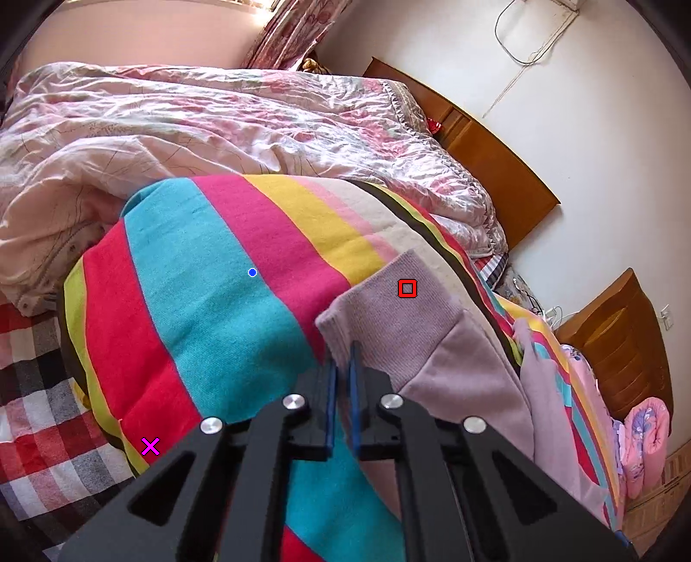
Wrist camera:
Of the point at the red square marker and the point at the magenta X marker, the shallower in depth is the point at the magenta X marker.
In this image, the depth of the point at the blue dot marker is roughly 14.3 cm.
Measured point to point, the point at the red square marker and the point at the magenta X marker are 17.2 cm apart.
